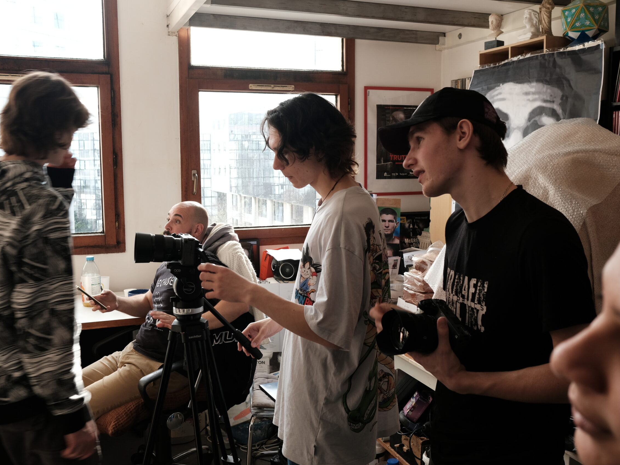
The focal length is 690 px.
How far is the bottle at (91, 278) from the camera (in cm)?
363.4
